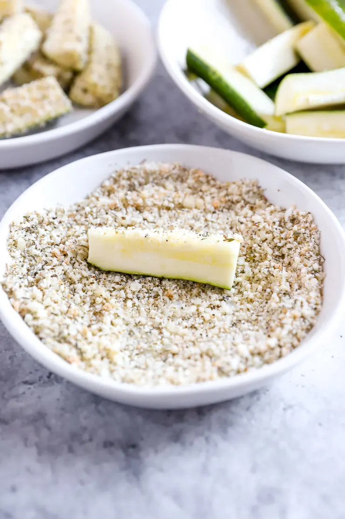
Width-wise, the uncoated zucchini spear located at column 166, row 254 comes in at 1 inch.
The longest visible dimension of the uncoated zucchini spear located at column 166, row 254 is 3 inches.
